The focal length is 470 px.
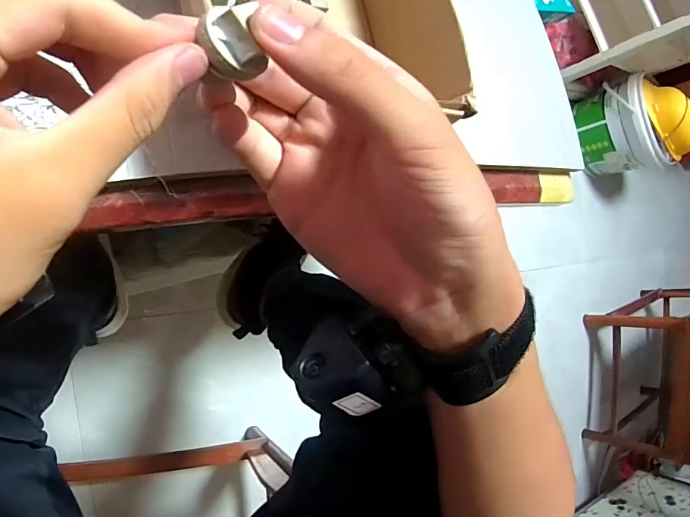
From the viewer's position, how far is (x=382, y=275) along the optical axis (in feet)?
0.587

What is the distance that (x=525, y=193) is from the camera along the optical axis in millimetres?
499

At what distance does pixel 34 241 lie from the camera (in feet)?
0.312

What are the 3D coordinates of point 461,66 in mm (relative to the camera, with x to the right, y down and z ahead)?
(94, -138, 318)

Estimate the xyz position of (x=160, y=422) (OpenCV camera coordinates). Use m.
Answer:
(-0.370, 0.344, 0.868)

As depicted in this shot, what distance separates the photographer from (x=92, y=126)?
99 millimetres

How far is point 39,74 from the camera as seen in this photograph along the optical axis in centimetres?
13.1

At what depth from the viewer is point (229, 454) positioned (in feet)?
2.758

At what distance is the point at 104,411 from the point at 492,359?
0.859m

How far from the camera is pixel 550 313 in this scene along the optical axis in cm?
153.1

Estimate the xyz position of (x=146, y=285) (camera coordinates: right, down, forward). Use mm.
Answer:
(-291, 40, 646)

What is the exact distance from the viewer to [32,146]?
0.290 feet

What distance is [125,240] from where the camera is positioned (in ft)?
2.022
